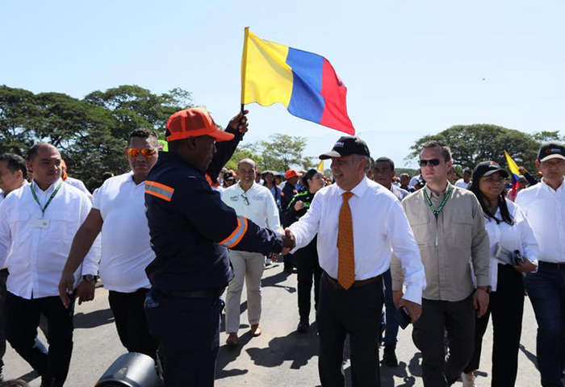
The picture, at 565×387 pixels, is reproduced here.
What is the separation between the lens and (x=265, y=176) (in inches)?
457

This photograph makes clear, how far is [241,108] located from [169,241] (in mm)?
1437

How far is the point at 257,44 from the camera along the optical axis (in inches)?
139

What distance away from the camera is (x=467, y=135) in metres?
71.2

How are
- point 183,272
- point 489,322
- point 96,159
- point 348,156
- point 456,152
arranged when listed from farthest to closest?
point 456,152, point 96,159, point 489,322, point 348,156, point 183,272

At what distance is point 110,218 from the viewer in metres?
3.42

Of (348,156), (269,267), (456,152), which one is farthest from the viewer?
(456,152)

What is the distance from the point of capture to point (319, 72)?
3.86 metres

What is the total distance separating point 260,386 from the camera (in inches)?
162

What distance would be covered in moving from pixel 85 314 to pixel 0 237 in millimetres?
2955

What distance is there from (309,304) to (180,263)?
3.84 m

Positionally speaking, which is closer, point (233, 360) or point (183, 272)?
point (183, 272)

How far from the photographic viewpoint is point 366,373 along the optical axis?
299cm

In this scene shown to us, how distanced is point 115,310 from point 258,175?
1283cm

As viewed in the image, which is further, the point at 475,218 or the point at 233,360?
the point at 233,360

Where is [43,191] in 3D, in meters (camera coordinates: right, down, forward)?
(-2.21, -0.02, 3.77)

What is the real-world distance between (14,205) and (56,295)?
3.07 ft

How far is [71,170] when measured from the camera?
3972 cm

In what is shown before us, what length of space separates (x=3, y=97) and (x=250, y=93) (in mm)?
46139

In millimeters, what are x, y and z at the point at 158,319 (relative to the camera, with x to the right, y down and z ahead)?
(-741, 756, 2441)

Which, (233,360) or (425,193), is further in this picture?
(233,360)

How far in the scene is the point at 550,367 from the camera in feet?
12.2

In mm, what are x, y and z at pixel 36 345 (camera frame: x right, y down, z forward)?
(-2273, 1407, 3773)
